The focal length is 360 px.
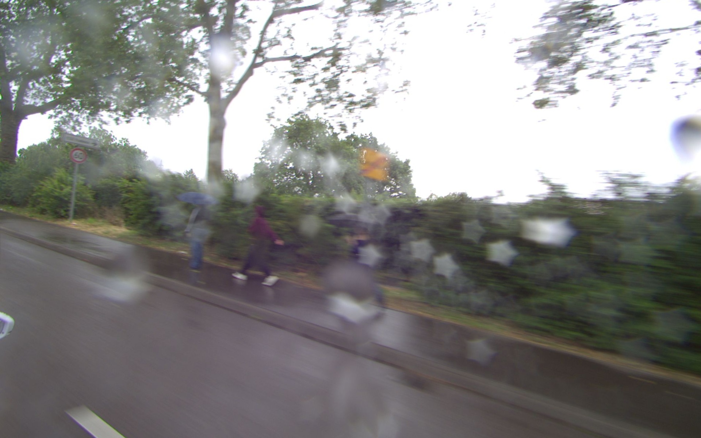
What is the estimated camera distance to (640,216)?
18.4ft

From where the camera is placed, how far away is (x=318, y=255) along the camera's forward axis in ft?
29.7

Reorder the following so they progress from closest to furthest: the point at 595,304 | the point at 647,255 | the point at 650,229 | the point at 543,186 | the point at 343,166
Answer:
1. the point at 647,255
2. the point at 650,229
3. the point at 595,304
4. the point at 543,186
5. the point at 343,166

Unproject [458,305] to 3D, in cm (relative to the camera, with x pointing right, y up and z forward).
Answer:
(200, -138, 677)

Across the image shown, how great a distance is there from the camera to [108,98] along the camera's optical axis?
47.1ft

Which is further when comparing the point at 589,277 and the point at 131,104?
the point at 131,104

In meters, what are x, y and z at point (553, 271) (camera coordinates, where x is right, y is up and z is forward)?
(3.38, -0.68, 6.04)

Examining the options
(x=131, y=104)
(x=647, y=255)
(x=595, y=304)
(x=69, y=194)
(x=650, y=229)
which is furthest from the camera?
(x=69, y=194)

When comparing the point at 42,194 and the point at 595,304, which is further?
the point at 42,194

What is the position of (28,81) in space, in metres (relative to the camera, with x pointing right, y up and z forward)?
(-16.86, 7.37, 18.75)

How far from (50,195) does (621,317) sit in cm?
1972

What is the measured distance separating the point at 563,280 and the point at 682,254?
1648mm

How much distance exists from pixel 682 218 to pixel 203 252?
362 inches

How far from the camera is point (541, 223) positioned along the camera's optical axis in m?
5.91

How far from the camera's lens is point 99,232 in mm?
13048

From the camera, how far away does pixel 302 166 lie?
4880cm

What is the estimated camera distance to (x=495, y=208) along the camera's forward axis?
675cm

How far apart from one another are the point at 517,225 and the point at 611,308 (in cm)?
187

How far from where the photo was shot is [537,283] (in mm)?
6234

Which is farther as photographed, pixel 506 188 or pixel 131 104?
pixel 131 104

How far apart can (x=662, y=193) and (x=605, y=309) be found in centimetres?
189

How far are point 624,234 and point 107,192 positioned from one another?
1024 inches

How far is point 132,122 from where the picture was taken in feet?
50.5
